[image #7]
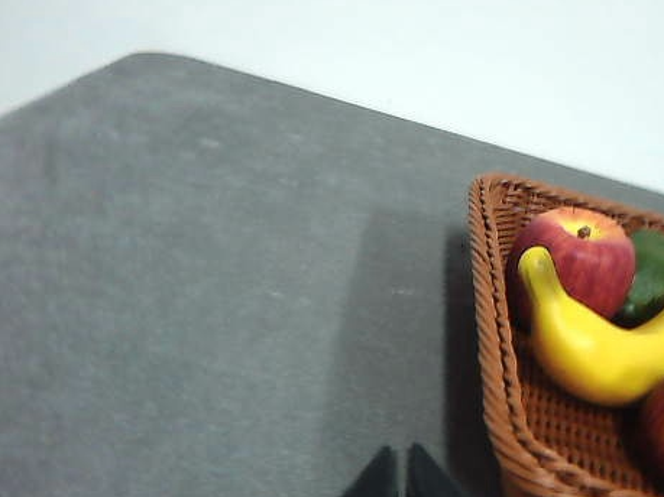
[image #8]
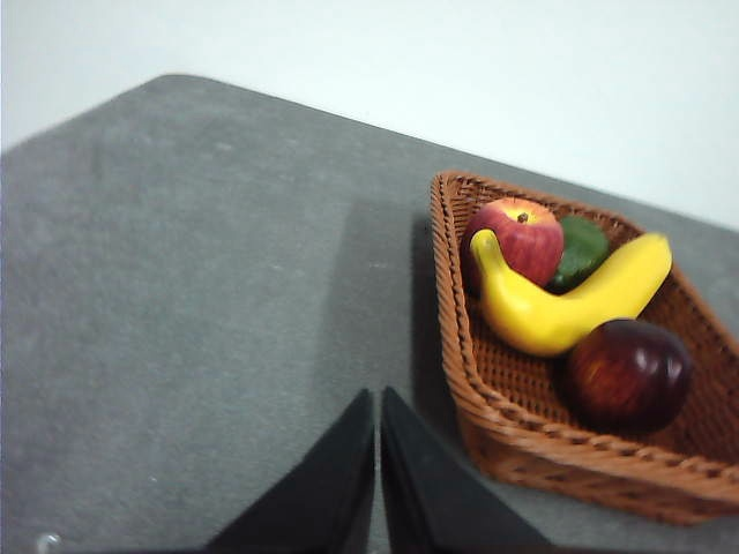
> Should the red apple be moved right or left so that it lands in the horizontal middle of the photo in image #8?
left
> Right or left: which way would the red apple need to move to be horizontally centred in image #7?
left
